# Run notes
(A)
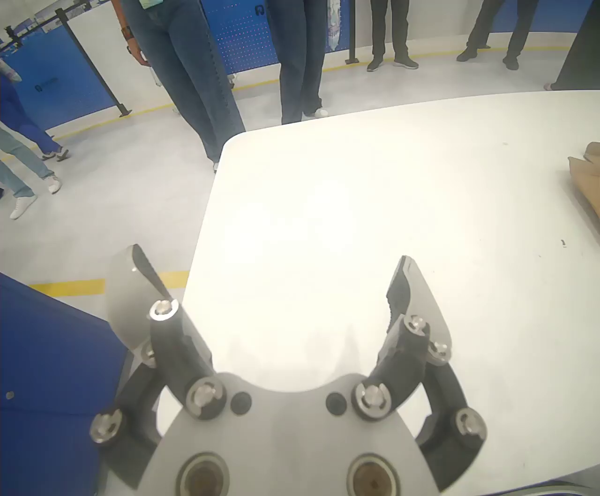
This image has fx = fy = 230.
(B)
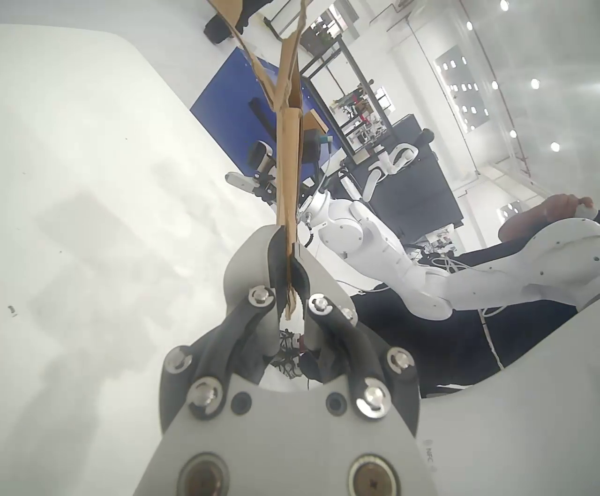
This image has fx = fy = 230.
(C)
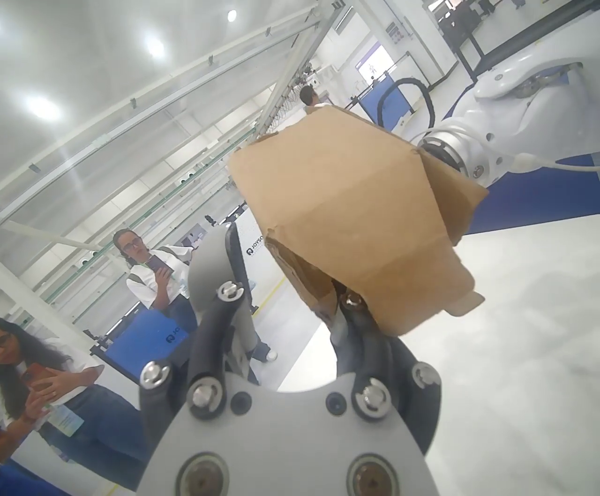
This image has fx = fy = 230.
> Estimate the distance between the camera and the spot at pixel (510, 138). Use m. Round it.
about 0.2 m
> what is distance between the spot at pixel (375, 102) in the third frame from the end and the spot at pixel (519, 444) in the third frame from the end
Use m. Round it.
about 2.3 m
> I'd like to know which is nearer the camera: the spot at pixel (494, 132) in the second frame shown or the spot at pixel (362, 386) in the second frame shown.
the spot at pixel (362, 386) in the second frame shown
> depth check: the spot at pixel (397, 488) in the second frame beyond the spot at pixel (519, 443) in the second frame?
no
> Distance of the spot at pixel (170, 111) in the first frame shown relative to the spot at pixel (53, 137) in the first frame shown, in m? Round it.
about 2.1 m
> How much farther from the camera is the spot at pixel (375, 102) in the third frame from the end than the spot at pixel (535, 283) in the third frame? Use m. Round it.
1.6 m
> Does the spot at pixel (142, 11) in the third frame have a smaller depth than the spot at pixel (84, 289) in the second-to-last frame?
no
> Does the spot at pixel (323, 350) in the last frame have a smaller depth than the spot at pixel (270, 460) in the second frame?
no
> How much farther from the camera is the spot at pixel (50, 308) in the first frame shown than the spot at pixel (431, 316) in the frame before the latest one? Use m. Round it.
0.1 m
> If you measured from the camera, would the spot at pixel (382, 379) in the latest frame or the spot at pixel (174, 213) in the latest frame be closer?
the spot at pixel (382, 379) in the latest frame
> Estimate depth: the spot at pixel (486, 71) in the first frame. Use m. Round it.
about 1.9 m
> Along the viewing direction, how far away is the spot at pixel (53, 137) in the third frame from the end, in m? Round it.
about 3.2 m
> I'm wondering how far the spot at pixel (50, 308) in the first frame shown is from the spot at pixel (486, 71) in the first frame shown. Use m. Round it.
about 3.4 m
